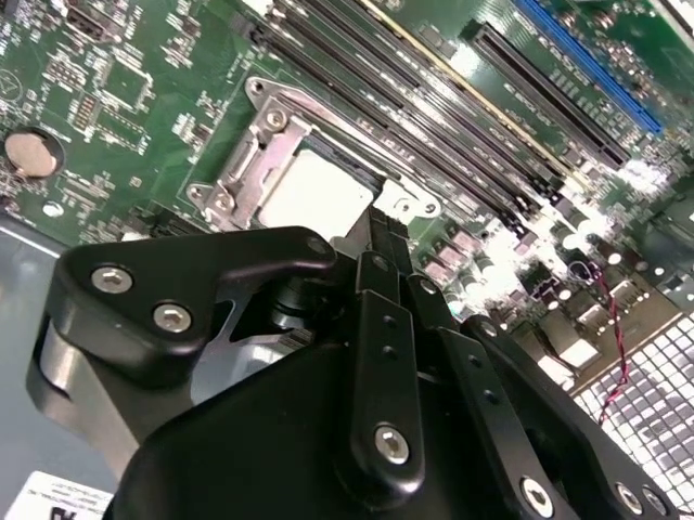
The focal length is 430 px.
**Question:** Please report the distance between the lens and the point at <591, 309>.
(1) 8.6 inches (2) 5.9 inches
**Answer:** 1

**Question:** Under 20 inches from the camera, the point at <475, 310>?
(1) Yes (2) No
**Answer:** 1

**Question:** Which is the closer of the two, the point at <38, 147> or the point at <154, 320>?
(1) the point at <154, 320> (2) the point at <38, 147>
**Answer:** 1

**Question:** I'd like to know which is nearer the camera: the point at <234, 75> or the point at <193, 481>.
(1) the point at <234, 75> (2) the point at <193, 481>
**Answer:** 2

